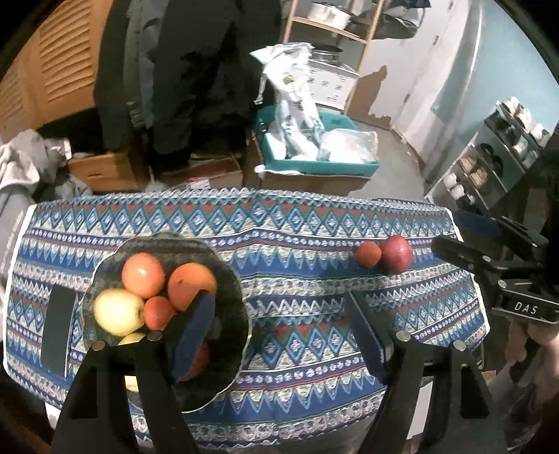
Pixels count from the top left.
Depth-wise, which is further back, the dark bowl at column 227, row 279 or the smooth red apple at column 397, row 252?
smooth red apple

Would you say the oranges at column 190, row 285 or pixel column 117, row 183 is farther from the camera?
pixel column 117, row 183

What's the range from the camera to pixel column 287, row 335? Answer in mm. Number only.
256

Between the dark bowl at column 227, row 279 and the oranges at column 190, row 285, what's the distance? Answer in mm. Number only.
47

